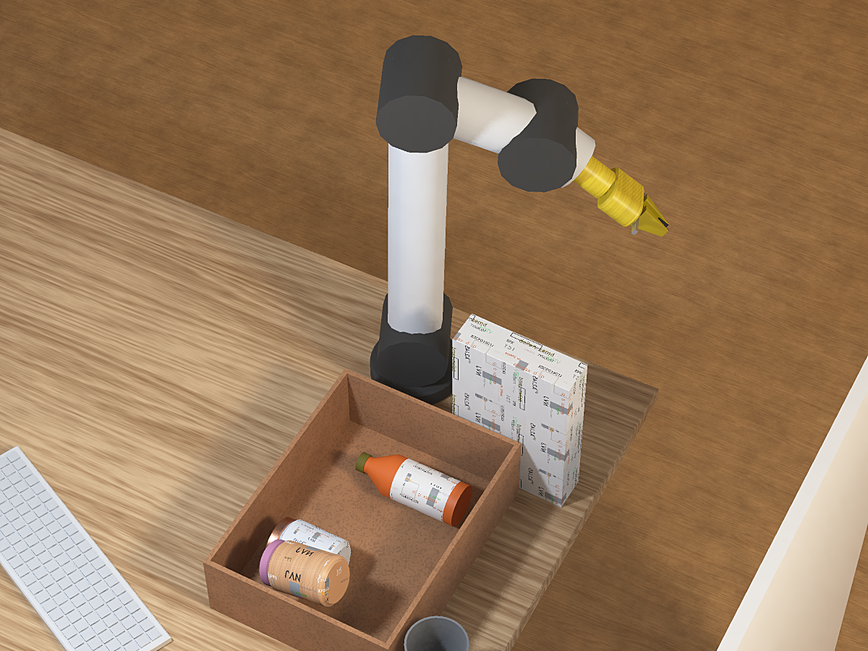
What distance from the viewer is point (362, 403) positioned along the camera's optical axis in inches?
128.91

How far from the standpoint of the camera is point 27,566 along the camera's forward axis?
3141 mm

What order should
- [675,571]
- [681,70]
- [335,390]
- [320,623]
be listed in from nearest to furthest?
[320,623] → [335,390] → [675,571] → [681,70]

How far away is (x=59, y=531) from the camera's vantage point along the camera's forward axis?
3177 millimetres

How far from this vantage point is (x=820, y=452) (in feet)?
8.699

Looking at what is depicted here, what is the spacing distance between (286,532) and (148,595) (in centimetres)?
23.0

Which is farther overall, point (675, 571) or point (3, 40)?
point (3, 40)

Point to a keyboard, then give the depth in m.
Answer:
(66, 568), 3.134 m

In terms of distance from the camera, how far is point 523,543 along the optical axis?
3.178 m

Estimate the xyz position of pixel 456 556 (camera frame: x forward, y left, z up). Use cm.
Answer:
(306.3, -3.3, -33.1)

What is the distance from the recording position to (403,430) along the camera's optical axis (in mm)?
3268

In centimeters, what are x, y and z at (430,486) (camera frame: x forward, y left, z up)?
(316.3, 0.5, -23.8)

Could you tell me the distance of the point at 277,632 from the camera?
10.026 feet

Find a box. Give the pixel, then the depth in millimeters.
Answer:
(523,401), 3079 millimeters

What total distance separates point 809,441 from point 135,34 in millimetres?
1987

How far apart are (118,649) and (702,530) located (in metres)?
1.630

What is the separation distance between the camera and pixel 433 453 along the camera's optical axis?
3.271 metres

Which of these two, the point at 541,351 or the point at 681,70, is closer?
the point at 541,351

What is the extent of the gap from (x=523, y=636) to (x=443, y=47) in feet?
5.297
